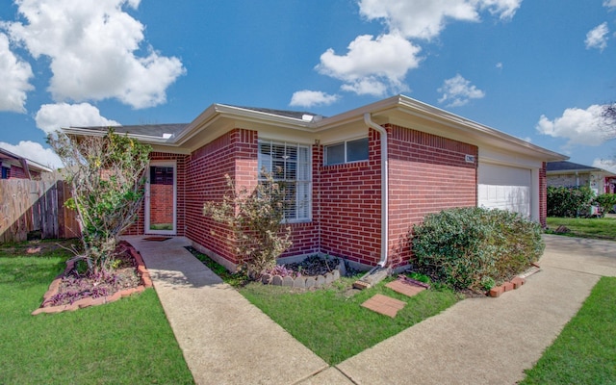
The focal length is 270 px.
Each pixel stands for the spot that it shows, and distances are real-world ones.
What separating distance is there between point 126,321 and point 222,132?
12.1 ft

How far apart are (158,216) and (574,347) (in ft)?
32.4

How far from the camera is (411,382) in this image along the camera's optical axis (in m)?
2.30

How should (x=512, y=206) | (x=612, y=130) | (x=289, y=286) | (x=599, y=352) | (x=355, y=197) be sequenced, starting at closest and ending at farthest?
(x=599, y=352)
(x=289, y=286)
(x=355, y=197)
(x=512, y=206)
(x=612, y=130)

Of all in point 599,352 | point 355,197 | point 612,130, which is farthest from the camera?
point 612,130

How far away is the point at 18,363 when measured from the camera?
2.49 m

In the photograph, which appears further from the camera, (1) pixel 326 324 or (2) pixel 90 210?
(2) pixel 90 210

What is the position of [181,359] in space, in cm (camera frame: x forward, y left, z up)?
(258, 119, -157)

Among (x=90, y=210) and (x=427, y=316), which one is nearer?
(x=427, y=316)

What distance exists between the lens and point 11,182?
8.25 m

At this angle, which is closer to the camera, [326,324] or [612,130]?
[326,324]

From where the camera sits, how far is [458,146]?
6.54m

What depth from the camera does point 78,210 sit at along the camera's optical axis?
444 cm

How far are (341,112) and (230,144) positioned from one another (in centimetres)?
220

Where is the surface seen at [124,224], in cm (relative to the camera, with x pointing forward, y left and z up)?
(499, 335, -59)

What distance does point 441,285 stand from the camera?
4508mm

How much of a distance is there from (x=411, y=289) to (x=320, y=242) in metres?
2.39

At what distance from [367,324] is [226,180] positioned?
357cm

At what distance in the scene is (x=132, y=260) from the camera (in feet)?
19.6

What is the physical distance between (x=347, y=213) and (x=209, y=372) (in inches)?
149

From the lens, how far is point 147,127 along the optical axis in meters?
10.0

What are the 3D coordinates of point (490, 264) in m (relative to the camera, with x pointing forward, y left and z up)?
(4.48, -2.99, -1.17)

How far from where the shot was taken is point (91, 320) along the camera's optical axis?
331cm
